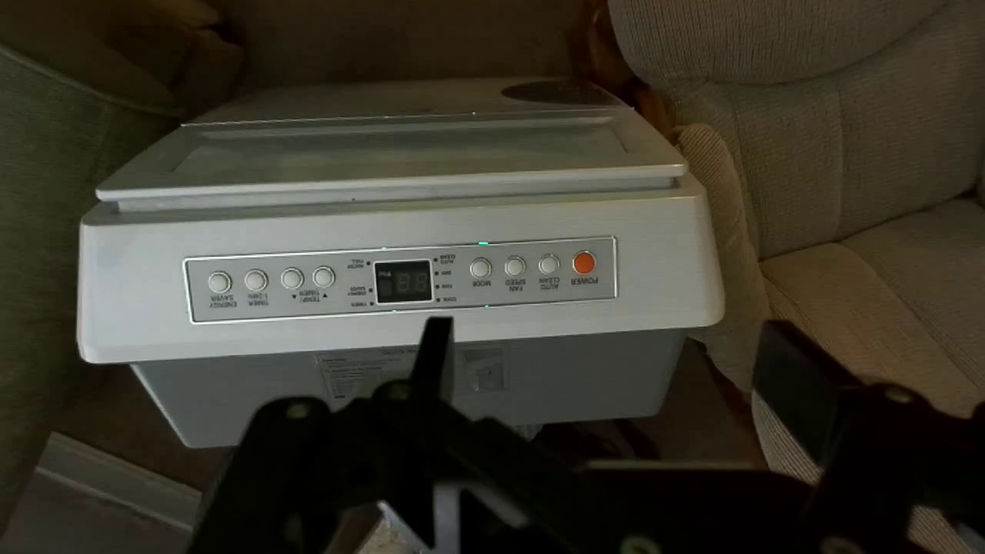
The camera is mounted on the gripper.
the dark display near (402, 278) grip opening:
3.9 cm
